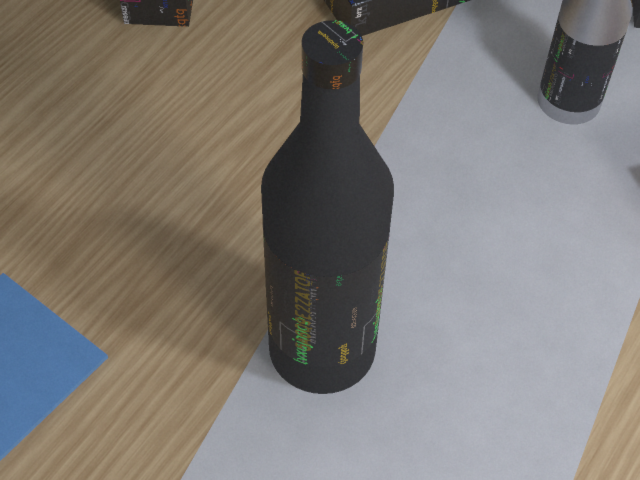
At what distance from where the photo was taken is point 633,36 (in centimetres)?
95.6

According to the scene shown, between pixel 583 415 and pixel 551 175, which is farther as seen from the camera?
pixel 551 175

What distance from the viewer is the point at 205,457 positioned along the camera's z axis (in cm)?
72.9

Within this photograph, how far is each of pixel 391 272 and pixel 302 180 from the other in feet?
0.79

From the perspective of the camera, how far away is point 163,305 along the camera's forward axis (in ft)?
2.61

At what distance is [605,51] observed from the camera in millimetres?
830

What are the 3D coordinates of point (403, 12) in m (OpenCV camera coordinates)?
(0.072, -0.197, 0.951)

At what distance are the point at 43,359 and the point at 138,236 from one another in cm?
12.1

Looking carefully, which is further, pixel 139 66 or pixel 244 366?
pixel 139 66

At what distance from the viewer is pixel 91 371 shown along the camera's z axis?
761mm

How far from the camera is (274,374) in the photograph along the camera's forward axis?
76.4 centimetres

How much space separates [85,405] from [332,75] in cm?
33.7

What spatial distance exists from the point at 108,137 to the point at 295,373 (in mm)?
272

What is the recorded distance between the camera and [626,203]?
0.85 metres

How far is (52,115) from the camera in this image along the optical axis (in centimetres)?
89.6

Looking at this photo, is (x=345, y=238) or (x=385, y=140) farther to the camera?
(x=385, y=140)

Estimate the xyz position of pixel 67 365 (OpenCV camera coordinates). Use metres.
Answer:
(-0.175, 0.087, 0.761)

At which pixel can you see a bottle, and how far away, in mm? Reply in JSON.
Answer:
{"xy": [326, 224], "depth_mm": 597}
